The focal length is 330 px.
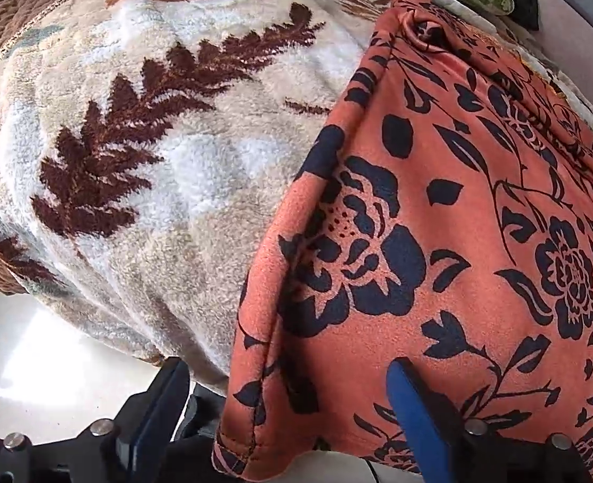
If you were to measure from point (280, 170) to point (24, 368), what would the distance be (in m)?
0.623

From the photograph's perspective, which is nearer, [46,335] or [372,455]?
[372,455]

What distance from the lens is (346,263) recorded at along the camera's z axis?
11.7cm

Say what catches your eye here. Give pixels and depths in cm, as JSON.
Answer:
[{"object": "leaf-patterned fleece blanket", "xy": [159, 134], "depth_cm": 12.2}]

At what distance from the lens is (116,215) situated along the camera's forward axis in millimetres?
115

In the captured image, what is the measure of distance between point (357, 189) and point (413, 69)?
0.351 feet

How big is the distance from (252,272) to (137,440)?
0.064m

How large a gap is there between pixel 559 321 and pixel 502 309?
0.051m

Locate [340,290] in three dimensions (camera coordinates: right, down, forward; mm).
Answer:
(16, 18, 115)

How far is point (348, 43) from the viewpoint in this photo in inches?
6.78

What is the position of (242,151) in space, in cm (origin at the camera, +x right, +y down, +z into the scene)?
(-2.1, -3.6, 12.5)

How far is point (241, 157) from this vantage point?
0.409 ft

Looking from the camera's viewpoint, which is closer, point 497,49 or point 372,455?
point 372,455

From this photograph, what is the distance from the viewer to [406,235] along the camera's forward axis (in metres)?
0.116

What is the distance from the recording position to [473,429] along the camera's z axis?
0.217ft

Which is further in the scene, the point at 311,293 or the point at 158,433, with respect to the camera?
the point at 311,293

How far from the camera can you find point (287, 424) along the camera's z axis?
11.6 centimetres

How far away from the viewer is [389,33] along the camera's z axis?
0.597ft
